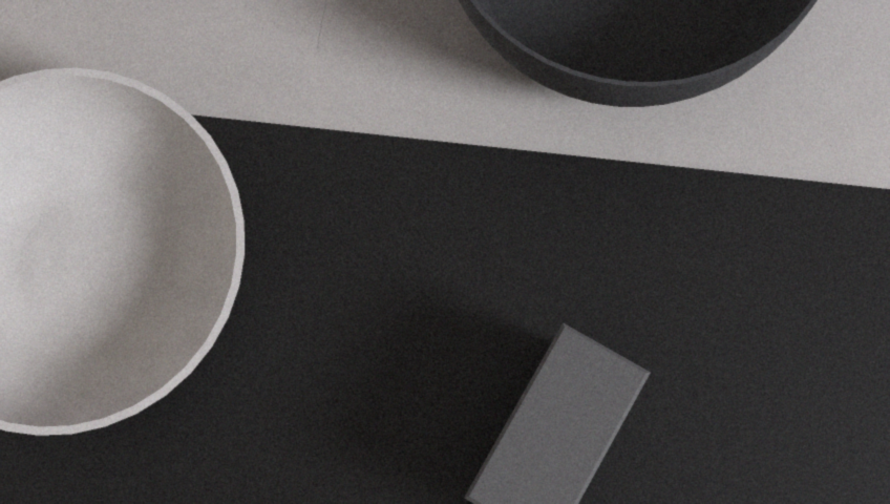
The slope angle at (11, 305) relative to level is 3°.
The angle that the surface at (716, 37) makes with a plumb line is 90°.
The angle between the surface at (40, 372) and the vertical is 50°.
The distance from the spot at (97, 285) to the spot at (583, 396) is 19.6 centimetres.
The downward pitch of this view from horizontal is 79°.
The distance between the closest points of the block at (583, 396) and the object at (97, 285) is 10.4 centimetres.
